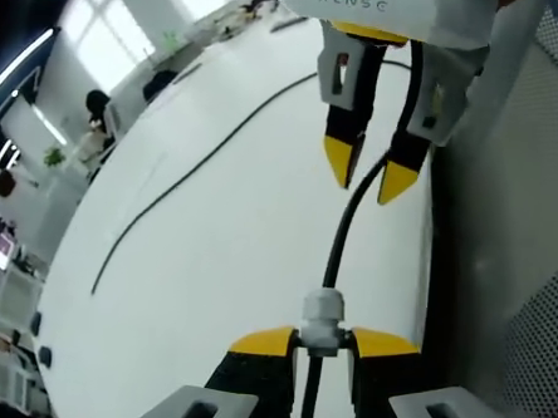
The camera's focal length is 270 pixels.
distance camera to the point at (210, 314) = 27.3 centimetres.
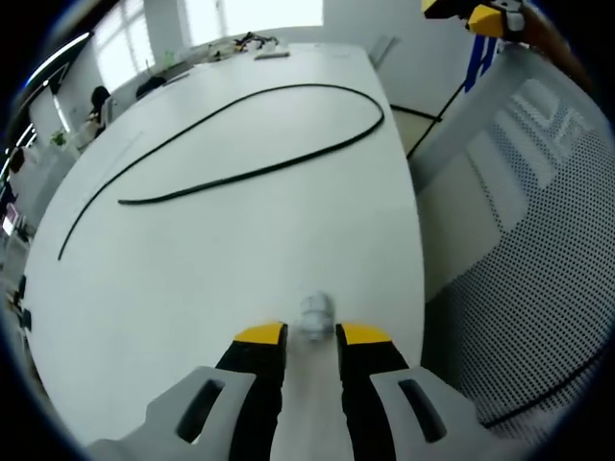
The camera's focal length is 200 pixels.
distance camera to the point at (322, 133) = 26.0 centimetres.
